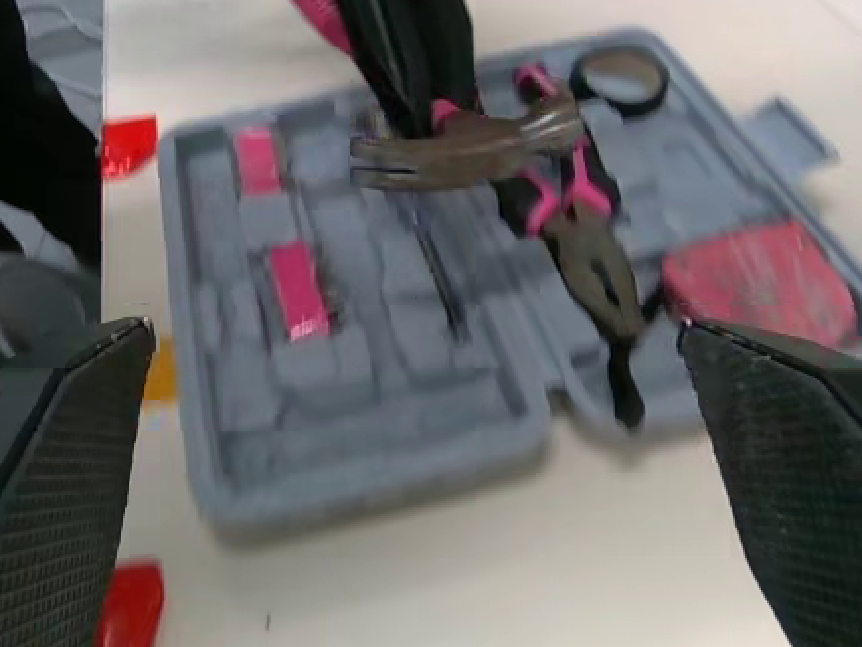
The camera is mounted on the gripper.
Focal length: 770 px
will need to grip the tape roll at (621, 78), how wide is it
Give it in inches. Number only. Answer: 1.7
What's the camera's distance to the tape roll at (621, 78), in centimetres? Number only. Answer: 35.8
